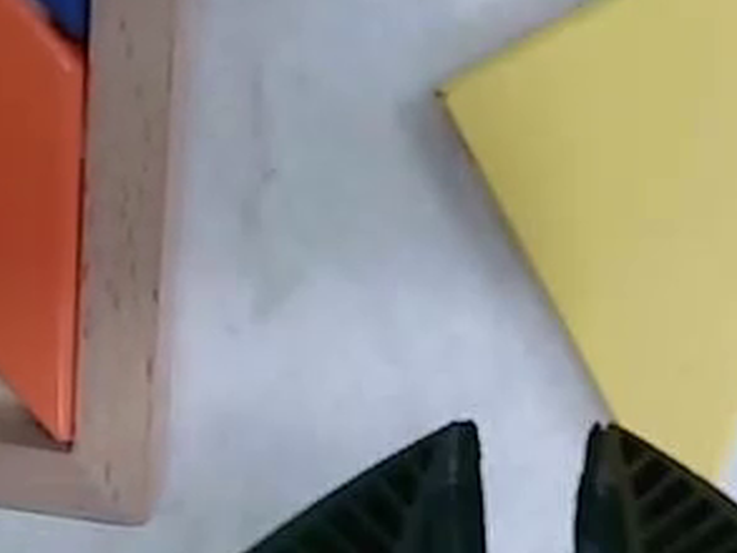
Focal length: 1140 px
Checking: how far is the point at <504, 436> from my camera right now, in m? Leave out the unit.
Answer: 0.150
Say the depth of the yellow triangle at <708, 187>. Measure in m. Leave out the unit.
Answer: 0.131
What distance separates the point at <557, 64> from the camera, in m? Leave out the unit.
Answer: 0.130
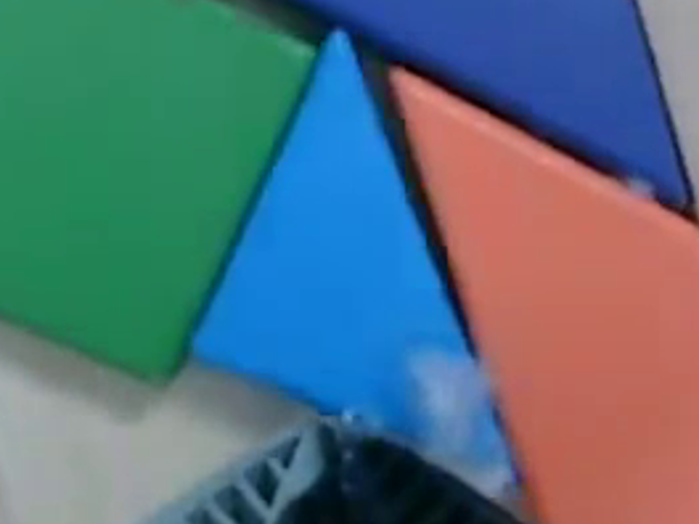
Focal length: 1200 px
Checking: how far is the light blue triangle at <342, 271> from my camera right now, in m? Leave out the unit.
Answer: 0.109
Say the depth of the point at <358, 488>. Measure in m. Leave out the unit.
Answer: 0.112
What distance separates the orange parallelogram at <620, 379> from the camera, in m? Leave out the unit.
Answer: 0.110
